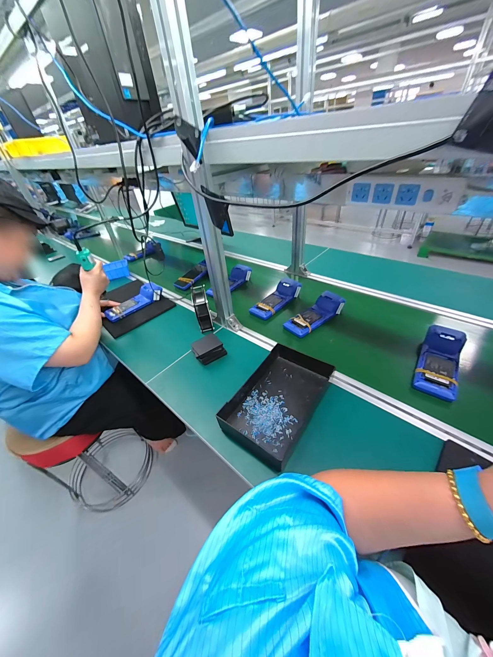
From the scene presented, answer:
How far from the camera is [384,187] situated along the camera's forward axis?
450mm

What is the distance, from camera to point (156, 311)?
927mm

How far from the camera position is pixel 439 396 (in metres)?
0.530

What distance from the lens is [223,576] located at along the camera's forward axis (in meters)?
0.199

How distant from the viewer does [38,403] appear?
683mm

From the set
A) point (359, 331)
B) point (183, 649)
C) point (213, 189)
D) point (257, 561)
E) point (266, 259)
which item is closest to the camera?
point (183, 649)

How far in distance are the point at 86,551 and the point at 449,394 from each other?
142.8 cm

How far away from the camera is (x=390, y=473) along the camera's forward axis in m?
0.291

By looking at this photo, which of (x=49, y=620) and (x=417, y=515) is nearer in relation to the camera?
(x=417, y=515)

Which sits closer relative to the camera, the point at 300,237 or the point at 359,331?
the point at 359,331

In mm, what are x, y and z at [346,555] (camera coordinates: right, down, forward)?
(107, 244, 255)

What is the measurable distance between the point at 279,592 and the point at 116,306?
0.955m

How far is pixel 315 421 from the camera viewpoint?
1.681 feet

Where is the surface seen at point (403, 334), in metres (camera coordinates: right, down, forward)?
(0.442, 0.017, 0.671)

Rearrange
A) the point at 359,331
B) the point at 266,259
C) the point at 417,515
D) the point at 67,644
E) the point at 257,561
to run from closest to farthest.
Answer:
1. the point at 257,561
2. the point at 417,515
3. the point at 359,331
4. the point at 67,644
5. the point at 266,259

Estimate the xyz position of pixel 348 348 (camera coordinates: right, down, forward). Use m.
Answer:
(0.293, 0.057, 0.685)

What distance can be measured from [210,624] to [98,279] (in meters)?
0.851

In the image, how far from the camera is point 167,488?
1158 millimetres

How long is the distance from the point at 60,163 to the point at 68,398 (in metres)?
1.498

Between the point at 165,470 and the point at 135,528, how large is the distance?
24.2 centimetres

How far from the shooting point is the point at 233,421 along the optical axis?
0.533 m

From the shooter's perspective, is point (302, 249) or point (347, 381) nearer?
point (347, 381)

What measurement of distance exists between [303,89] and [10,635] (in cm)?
200.7
